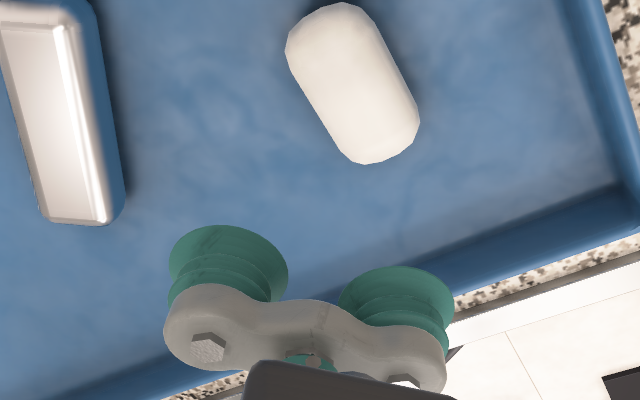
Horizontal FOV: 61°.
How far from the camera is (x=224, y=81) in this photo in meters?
0.317

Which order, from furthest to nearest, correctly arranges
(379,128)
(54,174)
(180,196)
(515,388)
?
(515,388)
(180,196)
(54,174)
(379,128)

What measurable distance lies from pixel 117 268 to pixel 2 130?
0.123m

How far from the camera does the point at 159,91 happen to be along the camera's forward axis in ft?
1.061

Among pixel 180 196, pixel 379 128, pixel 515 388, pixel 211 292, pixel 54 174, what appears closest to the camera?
pixel 211 292

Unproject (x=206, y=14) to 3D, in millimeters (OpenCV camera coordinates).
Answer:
(-62, -101, 296)

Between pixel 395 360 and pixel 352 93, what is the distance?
171 millimetres

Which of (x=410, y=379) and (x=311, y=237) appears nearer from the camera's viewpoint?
(x=410, y=379)

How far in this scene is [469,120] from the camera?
32.2cm

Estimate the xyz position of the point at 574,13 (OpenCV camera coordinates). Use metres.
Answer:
(0.124, -0.091, 0.268)

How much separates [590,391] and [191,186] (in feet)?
6.098

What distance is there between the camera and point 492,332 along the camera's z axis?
421 millimetres

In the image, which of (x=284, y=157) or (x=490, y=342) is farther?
(x=490, y=342)

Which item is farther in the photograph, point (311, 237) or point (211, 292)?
point (311, 237)

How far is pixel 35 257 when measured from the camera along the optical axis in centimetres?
40.3

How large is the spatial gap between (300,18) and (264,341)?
8.33 inches

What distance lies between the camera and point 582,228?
32.8 cm

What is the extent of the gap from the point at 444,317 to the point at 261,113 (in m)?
0.207

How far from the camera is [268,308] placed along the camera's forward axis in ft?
0.431

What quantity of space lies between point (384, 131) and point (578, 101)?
11.8 cm

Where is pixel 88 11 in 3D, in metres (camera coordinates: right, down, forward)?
(-0.120, -0.098, 0.285)

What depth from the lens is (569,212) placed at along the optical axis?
1.127 feet

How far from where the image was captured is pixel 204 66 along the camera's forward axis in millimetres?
313
